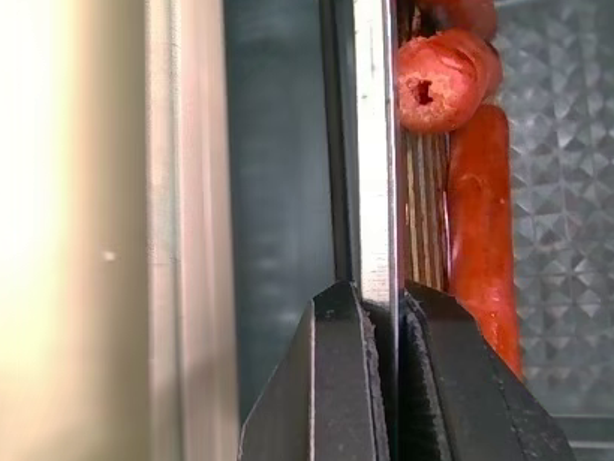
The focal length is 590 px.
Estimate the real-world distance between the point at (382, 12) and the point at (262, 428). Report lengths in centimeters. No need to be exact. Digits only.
6

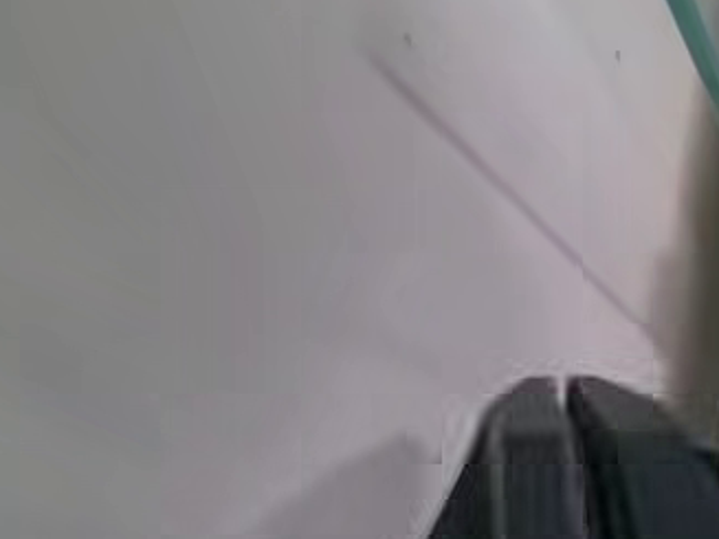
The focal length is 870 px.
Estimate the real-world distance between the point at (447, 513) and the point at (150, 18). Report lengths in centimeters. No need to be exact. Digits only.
6

